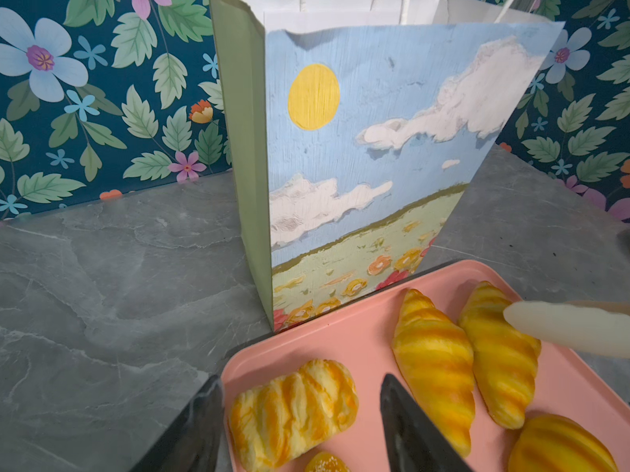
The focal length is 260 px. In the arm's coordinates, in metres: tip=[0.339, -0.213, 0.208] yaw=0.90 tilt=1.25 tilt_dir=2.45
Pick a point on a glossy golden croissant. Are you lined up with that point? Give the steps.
Glossy golden croissant: at (286, 415)
Where the gripper would land, going straight down: (287, 460)
Gap right in the picture ≈ -0.002 m
Gap up in the picture ≈ 0.027 m
Picture right, in the arm's axes = (cos(yaw), sin(yaw)) = (cos(0.90), sin(0.90)) = (0.622, 0.783)
Picture up, in the arm's axes = (-sin(yaw), cos(yaw)) = (-0.783, 0.622)
Move = gap right * picture right + gap up * picture up = -0.002 * (0.622, 0.783) + 0.027 * (-0.783, 0.622) = (-0.022, 0.015) m
Target = tip + move = (0.339, -0.213) + (-0.022, 0.015) = (0.317, -0.198) m
Distance to move = sqrt((-0.022)^2 + 0.015^2) = 0.027 m
Lined up (within 0.02 m)? 0.027 >= 0.02, so no
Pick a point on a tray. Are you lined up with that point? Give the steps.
Tray: at (349, 336)
Where the gripper would land, going straight down: (287, 460)
Gap right in the picture ≈ 0.068 m
Gap up in the picture ≈ 0.109 m
Picture right, in the arm's axes = (cos(yaw), sin(yaw)) = (cos(0.90), sin(0.90)) = (0.622, 0.783)
Picture up, in the arm's axes = (-sin(yaw), cos(yaw)) = (-0.783, 0.622)
Move = gap right * picture right + gap up * picture up = 0.068 * (0.622, 0.783) + 0.109 * (-0.783, 0.622) = (-0.043, 0.121) m
Target = tip + move = (0.339, -0.213) + (-0.043, 0.121) = (0.296, -0.092) m
Distance to move = sqrt((-0.043)^2 + 0.121^2) = 0.128 m
Lined up (within 0.02 m)? 0.128 >= 0.02, so no
